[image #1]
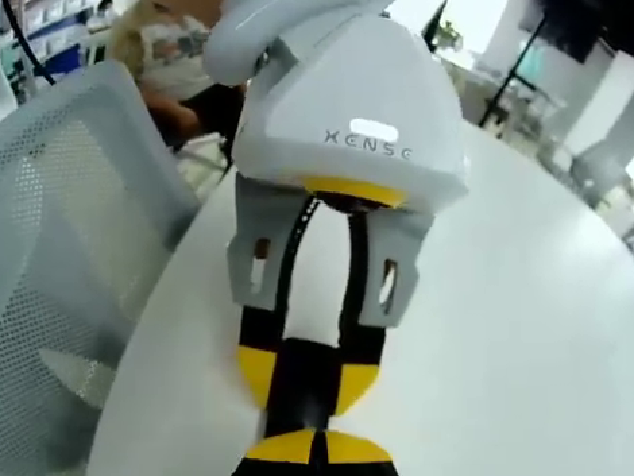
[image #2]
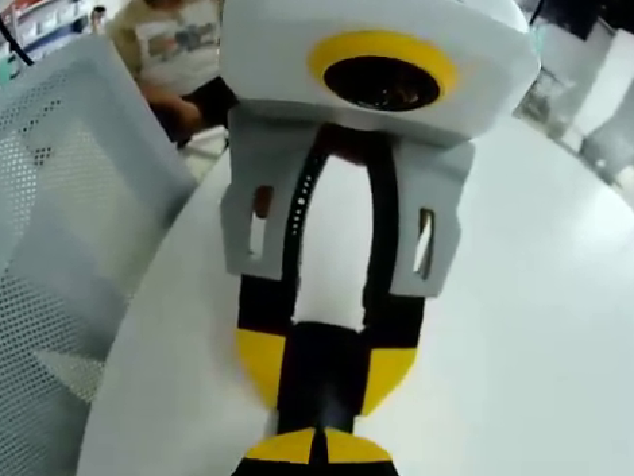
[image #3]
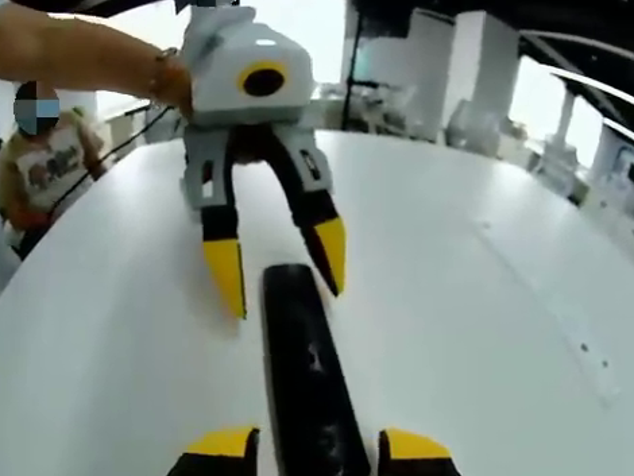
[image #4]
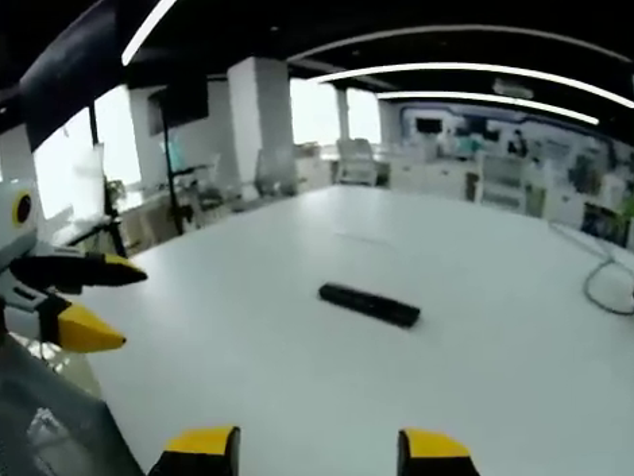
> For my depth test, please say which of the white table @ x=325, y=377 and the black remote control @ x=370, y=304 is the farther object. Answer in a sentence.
Of the white table @ x=325, y=377 and the black remote control @ x=370, y=304, the one with the larger depth is the black remote control.
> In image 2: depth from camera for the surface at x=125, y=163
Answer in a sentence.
Measured from the camera, the surface at x=125, y=163 is 0.168 m away.
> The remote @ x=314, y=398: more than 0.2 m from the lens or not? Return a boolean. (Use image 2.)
False
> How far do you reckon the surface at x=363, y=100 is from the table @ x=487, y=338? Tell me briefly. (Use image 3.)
The surface at x=363, y=100 and the table @ x=487, y=338 are 2.103 m apart.
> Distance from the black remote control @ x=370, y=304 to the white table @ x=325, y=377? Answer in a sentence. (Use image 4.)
The Euclidean distance from the white table @ x=325, y=377 to the black remote control @ x=370, y=304 measures 0.135 m.
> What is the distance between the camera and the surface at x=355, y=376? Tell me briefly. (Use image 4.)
The depth at the surface at x=355, y=376 is 0.264 m.
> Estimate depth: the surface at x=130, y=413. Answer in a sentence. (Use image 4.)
The range from the camera to the surface at x=130, y=413 is 0.212 m.
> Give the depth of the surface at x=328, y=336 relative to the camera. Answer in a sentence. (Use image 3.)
The estimated depth of the surface at x=328, y=336 from the camera is 0.159 m.
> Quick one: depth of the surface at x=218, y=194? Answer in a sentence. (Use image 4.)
The distance from the camera to the surface at x=218, y=194 is 2.408 m.
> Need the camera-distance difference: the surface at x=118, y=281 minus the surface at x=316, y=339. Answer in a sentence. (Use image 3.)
Taking the surface at x=316, y=339 as the reference, the surface at x=118, y=281 is farther away by 0.045 m.
